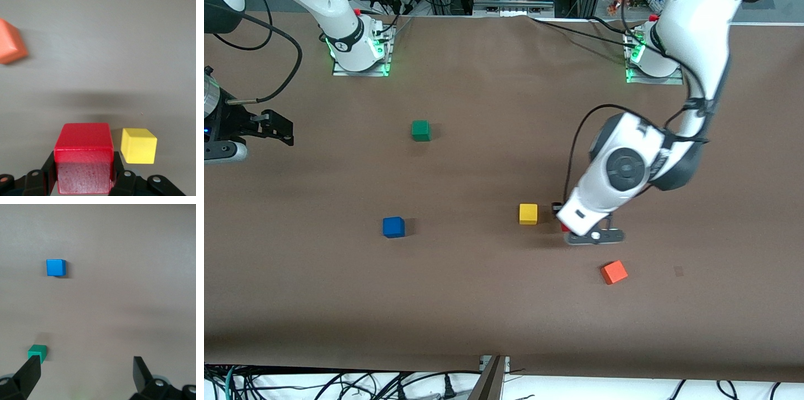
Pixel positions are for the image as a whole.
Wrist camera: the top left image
The yellow cube at (139, 146) lies at roughly 26.4 centimeters from the camera.
The point at (182, 125) lies at roughly 32.3 centimeters from the camera.
The red block at (82, 148) lies at roughly 12.9 centimeters from the camera.
The point at (87, 74) lies at roughly 29.1 centimeters from the camera.
